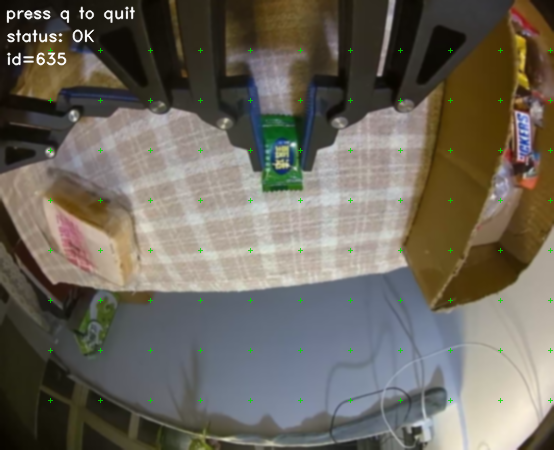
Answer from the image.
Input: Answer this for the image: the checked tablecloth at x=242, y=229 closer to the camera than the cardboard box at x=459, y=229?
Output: no
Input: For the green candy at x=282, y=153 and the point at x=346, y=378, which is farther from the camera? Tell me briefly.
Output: Looks like the point at x=346, y=378.
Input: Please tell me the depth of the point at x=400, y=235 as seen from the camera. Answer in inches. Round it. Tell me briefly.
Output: I'd estimate 6 inches.
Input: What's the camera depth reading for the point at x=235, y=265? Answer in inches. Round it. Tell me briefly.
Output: 7 inches or so.
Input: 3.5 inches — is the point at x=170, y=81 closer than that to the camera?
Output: yes
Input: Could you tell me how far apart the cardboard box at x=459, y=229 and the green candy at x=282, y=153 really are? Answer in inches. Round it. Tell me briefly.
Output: roughly 4 inches
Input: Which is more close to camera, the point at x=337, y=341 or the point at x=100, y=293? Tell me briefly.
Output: The point at x=337, y=341, by the look of it.
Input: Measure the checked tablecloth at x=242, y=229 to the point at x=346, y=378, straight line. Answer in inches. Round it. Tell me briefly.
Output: I'd say 20 inches.
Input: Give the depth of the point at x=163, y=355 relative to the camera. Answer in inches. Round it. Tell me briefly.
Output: About 21 inches from the camera.
